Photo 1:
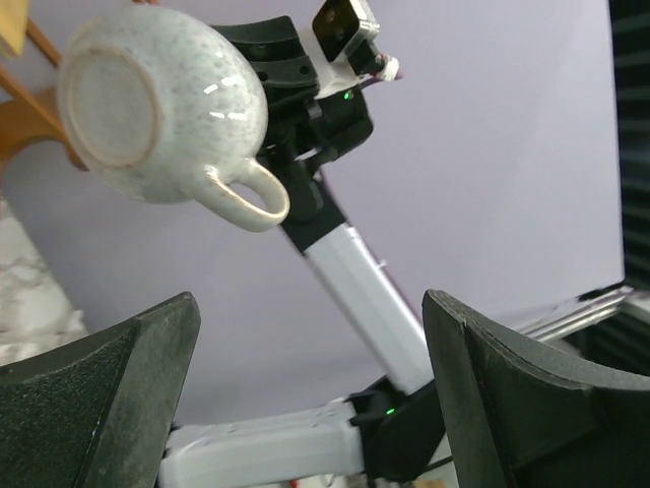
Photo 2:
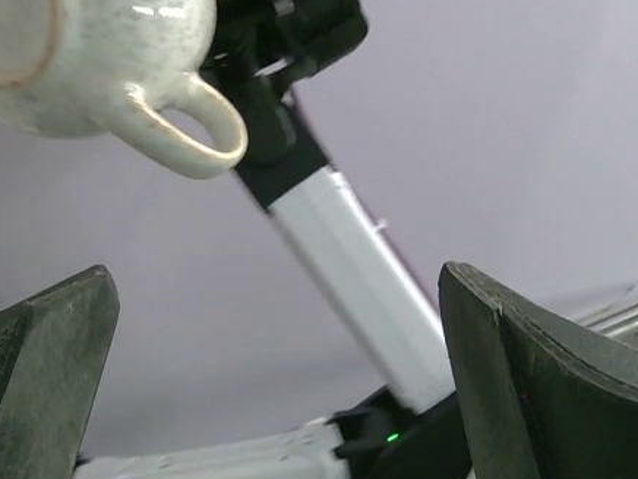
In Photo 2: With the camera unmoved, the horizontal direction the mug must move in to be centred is right.
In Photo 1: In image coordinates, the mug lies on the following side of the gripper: left.
